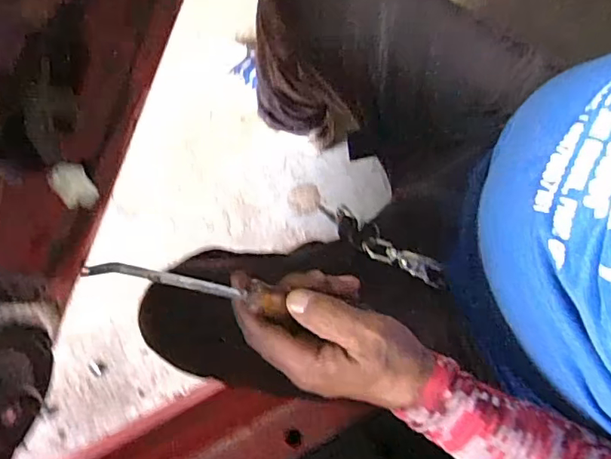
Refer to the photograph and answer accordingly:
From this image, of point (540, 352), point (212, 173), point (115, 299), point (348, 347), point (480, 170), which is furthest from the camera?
point (212, 173)

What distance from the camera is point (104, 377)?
0.908 m

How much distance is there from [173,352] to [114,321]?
435 mm

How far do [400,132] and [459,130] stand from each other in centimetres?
5.8

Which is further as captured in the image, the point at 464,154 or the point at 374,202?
the point at 374,202

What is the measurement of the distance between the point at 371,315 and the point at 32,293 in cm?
33.7

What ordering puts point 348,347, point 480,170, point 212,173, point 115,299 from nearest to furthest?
point 348,347, point 480,170, point 115,299, point 212,173

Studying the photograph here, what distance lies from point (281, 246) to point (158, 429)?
402 mm

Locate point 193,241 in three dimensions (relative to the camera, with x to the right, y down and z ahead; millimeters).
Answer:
(-210, 23, 985)

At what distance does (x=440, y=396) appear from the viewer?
346 mm

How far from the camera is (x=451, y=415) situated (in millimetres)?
344

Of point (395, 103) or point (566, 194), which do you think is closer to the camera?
point (566, 194)

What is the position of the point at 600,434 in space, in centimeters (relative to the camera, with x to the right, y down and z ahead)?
(20.6, 14.3, 36.7)

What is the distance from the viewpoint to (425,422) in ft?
1.160

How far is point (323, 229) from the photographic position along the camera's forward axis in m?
0.961

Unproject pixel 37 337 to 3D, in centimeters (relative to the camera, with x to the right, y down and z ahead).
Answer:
(-25.5, 10.3, 49.9)

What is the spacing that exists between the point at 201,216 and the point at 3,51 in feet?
2.046

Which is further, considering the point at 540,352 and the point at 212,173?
the point at 212,173

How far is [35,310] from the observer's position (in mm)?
501

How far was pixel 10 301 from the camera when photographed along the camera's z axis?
1.535ft

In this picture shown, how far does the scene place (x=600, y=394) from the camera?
328 millimetres

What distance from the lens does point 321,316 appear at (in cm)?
33.2

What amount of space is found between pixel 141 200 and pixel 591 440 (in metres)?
0.828
